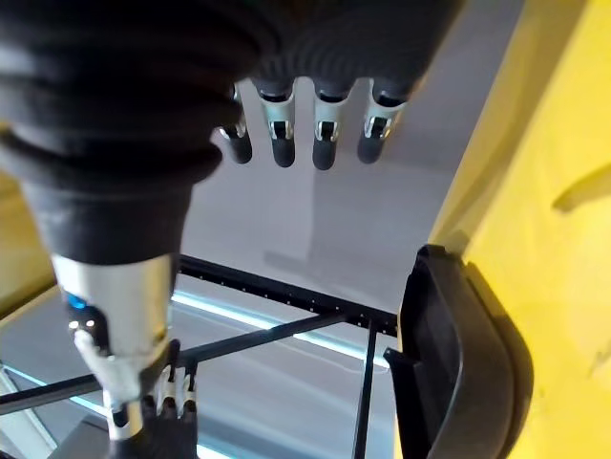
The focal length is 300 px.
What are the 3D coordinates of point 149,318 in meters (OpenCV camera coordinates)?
(-0.030, 0.016, 0.064)

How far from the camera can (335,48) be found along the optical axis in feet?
0.220

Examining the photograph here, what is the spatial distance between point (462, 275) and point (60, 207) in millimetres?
310

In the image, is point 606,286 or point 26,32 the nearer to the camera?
point 26,32

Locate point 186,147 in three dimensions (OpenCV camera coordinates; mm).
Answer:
(-17, -16, 50)

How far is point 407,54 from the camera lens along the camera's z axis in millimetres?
74

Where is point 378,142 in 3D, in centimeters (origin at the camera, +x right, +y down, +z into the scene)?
(5.3, -6.1, 18.1)

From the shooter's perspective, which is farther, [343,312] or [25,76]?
[343,312]

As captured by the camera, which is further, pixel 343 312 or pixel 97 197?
pixel 343 312

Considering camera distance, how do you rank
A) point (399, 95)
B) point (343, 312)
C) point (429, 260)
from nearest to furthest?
point (399, 95), point (429, 260), point (343, 312)

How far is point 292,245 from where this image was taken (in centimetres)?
90.4

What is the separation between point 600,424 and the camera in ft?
0.461

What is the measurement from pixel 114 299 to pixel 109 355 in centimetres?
1.5

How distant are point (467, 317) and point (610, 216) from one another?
109 mm

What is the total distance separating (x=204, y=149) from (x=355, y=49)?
44 mm

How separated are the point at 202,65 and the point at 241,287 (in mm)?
813

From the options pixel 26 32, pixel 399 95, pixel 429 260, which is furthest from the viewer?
pixel 429 260

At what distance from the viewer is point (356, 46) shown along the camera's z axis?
68mm

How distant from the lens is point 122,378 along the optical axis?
0.228ft

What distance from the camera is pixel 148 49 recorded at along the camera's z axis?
41 millimetres

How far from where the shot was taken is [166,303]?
0.222 ft

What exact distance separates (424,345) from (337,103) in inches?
12.01

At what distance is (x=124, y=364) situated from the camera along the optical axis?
67 mm
